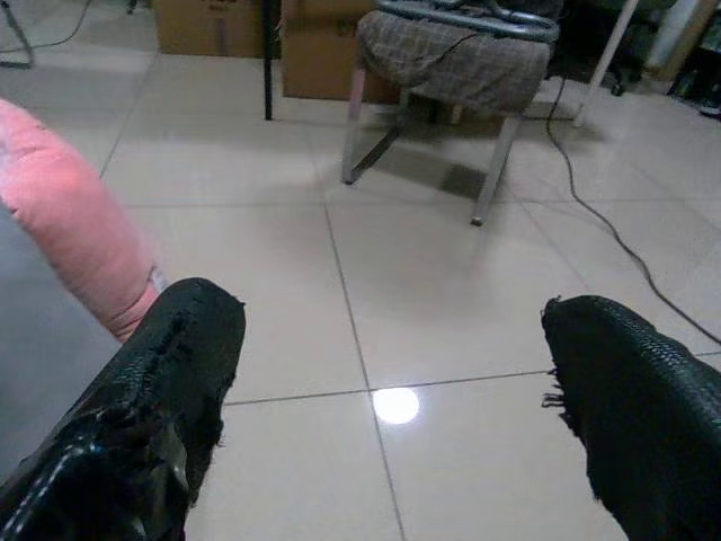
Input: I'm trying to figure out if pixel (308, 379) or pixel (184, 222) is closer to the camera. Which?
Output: Pretty sure it's pixel (308, 379).
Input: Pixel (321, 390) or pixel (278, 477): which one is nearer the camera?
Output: Pixel (278, 477).
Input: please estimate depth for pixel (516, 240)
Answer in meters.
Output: Roughly 1.105 meters from the viewpoint.
